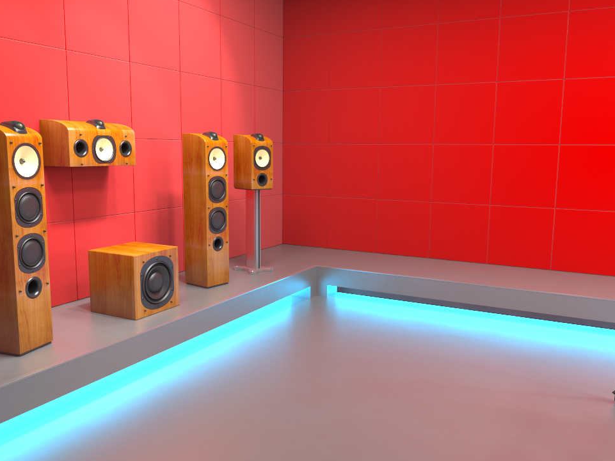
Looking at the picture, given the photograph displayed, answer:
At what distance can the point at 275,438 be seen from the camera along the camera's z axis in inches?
92.6

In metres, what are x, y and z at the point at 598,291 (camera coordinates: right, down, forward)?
(1.99, 0.42, 3.88)

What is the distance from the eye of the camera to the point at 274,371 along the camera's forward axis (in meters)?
3.07

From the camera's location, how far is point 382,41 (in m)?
4.98

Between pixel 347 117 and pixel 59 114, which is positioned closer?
pixel 59 114

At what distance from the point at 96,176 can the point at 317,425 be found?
6.97 feet

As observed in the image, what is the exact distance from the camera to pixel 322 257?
16.4ft

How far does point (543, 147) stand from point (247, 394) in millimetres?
3110

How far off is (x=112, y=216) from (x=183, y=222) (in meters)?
0.71

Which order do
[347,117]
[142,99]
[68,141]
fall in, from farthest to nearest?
[347,117] → [142,99] → [68,141]

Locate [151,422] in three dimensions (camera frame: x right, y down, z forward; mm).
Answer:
(-682, 839, 2486)

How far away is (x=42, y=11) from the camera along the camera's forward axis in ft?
10.4

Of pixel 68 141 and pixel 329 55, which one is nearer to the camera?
pixel 68 141

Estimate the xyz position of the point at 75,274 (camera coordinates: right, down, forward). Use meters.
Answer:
(-1.42, 0.27, 3.49)

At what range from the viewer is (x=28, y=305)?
8.50 ft

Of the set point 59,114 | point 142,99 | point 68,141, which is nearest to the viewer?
point 68,141

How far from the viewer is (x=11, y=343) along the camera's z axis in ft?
8.42

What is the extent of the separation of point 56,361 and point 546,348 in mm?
2740

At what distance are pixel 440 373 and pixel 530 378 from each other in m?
0.46

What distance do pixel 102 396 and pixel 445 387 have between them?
5.54 feet

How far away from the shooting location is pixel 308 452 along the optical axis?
2.25m

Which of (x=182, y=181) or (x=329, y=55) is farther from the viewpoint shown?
(x=329, y=55)

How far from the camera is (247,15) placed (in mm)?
4888
